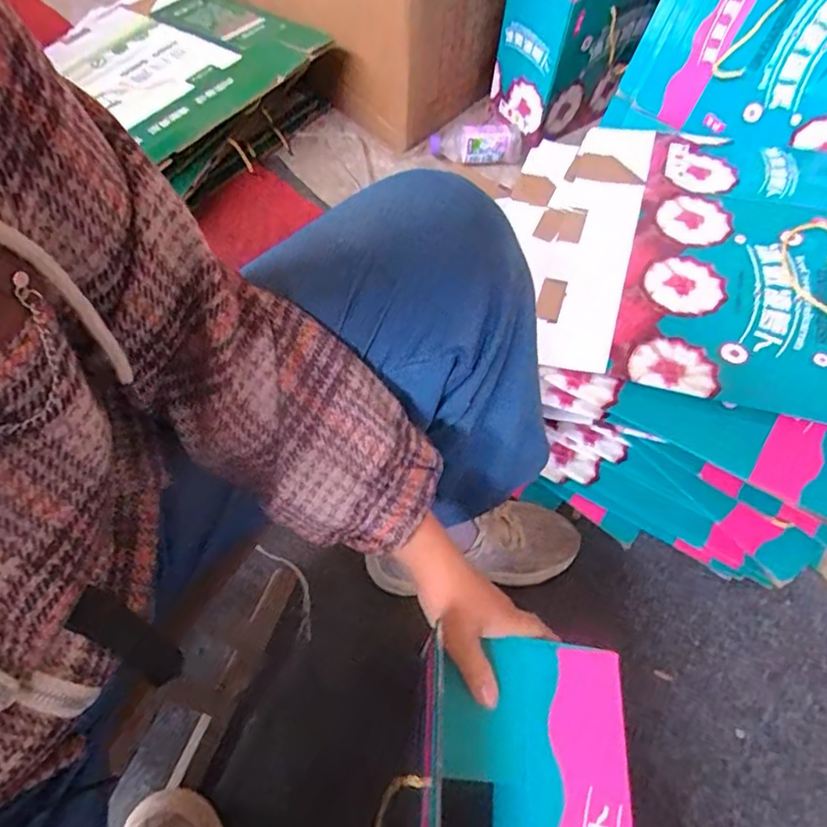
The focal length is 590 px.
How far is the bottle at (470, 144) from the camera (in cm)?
105.9
